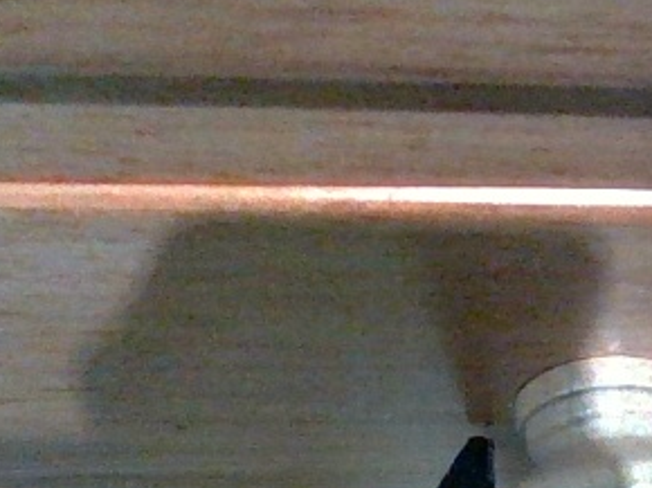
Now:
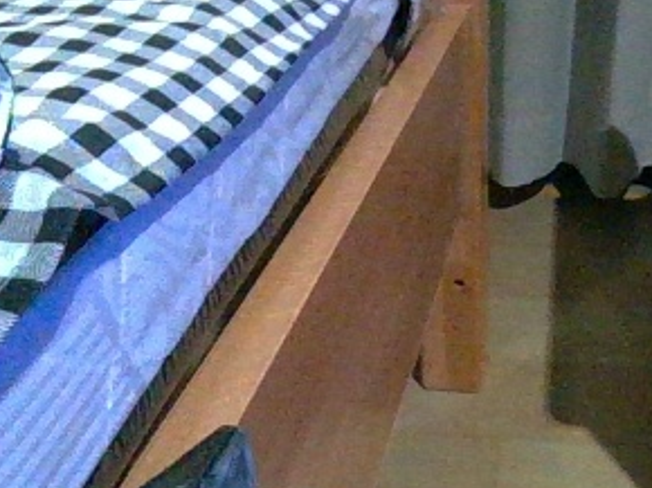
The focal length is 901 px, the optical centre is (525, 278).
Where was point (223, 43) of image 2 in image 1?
out of view
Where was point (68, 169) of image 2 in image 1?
out of view
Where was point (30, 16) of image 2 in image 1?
out of view
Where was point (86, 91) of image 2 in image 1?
out of view
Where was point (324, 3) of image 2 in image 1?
out of view
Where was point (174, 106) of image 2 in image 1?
out of view
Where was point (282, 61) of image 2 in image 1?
out of view
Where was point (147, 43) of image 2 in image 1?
out of view
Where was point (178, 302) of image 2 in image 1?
out of view
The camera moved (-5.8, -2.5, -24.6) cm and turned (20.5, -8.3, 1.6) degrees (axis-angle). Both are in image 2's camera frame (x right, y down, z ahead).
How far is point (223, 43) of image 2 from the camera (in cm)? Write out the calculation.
Match in image 1: out of view, so can't triangulate
Estimated depth ~ 33.3 cm
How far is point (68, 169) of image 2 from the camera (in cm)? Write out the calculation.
Match in image 1: out of view, so can't triangulate
Estimated depth ~ 23.1 cm
